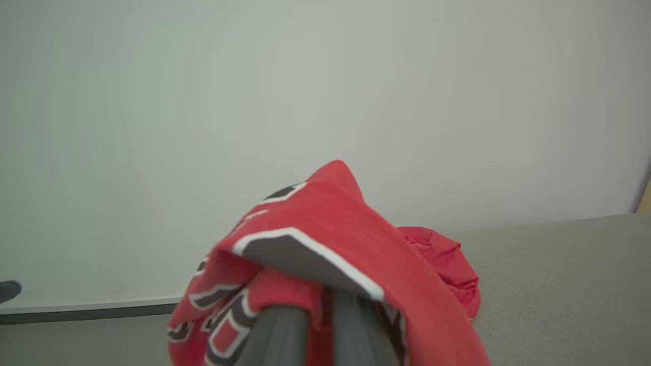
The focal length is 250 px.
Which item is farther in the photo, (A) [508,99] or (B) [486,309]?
(A) [508,99]

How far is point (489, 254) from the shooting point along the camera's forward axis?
1.393 ft

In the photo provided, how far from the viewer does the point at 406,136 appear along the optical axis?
2.261 feet

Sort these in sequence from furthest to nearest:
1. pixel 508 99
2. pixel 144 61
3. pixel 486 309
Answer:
pixel 508 99 > pixel 144 61 > pixel 486 309

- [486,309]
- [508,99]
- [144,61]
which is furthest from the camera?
[508,99]

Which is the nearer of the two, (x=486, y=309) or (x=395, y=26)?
(x=486, y=309)

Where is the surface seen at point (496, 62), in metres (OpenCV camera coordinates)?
(0.459, -0.375, 0.644)

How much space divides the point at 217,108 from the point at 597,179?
125.2cm

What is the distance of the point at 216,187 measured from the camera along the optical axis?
67.1 cm

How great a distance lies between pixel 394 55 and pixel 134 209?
79.2cm

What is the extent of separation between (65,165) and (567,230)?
1.155 m

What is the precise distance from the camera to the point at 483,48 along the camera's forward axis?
24.75 inches

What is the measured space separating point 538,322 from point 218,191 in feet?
2.271

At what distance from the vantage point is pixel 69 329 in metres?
0.726

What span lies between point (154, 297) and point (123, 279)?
0.102 m

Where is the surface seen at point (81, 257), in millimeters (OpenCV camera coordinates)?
(-693, 158, 679)

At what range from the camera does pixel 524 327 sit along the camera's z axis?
27.9 centimetres

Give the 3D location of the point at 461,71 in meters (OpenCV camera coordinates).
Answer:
(0.361, -0.347, 0.644)

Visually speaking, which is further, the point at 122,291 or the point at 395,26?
the point at 122,291

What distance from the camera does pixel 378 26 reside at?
1.928 ft

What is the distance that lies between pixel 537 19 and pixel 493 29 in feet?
0.429

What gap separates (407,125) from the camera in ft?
2.225

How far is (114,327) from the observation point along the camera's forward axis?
0.743m
